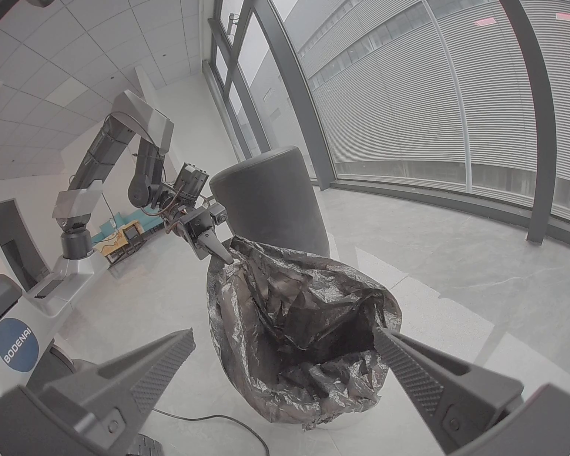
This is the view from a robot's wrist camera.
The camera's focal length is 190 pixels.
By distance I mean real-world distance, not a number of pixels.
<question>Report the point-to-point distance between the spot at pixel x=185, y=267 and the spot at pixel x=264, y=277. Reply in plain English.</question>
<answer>Straight-line distance, the spot at pixel x=185, y=267 to the spot at pixel x=264, y=277: 1.15 metres.</answer>
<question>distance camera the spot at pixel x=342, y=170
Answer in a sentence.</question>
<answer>The scene depth at the spot at pixel x=342, y=170 is 1.53 metres.</answer>
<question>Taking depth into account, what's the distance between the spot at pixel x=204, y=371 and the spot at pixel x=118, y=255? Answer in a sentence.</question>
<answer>The 3D distance between the spot at pixel x=204, y=371 and the spot at pixel x=118, y=255 comes to 3.13 metres.</answer>
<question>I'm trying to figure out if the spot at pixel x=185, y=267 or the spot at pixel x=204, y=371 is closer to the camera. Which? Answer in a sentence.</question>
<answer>Of the spot at pixel x=185, y=267 and the spot at pixel x=204, y=371, the lower depth value goes to the spot at pixel x=204, y=371.</answer>
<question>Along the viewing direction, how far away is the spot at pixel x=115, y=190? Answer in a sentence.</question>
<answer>The camera sees the spot at pixel x=115, y=190 at a depth of 3.18 metres.</answer>
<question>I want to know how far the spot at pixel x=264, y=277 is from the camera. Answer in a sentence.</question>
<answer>The scene depth at the spot at pixel x=264, y=277 is 0.28 metres.</answer>
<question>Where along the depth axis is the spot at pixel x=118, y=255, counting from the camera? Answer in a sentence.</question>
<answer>Measured from the camera, the spot at pixel x=118, y=255 is 2.43 metres away.</answer>
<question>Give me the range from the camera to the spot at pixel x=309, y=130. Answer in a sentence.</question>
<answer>Judging by eye, the spot at pixel x=309, y=130 is 1.49 metres from the camera.</answer>
